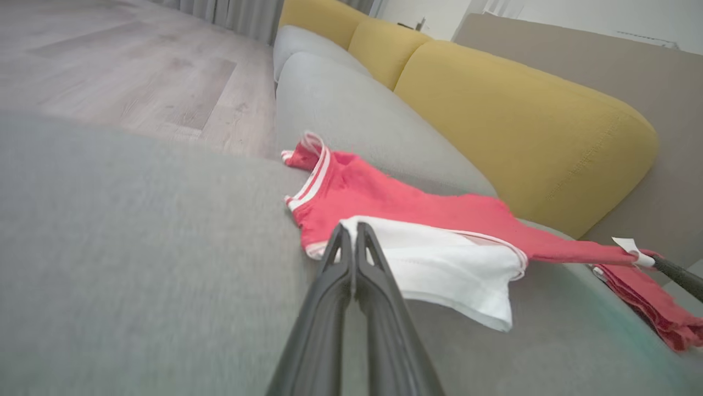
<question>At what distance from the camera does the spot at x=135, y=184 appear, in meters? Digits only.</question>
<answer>0.203</answer>
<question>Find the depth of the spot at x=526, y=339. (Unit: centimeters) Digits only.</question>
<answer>22.7</answer>
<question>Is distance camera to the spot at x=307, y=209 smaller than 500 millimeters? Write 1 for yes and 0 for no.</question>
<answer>1</answer>
